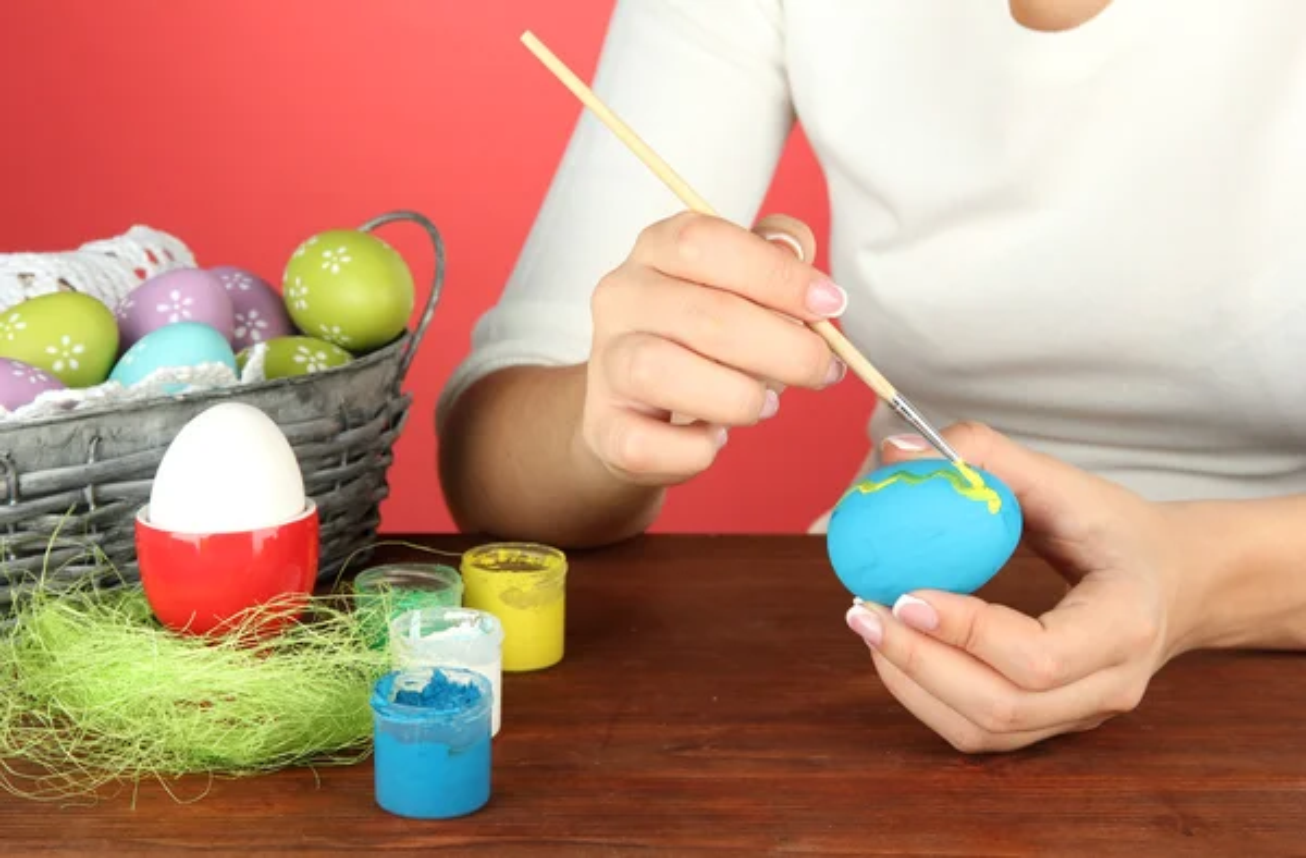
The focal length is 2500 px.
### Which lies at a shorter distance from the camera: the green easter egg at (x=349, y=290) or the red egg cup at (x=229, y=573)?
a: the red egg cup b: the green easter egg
a

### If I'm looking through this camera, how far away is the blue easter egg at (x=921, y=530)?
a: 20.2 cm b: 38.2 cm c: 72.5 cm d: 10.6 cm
c

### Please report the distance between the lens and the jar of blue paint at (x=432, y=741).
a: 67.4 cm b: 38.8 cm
a

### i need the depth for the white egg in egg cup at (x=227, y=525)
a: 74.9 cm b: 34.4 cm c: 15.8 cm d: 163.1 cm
a

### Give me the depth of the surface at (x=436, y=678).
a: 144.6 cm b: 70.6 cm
b

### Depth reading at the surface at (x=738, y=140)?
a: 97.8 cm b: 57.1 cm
a

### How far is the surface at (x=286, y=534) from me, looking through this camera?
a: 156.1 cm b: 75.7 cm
b

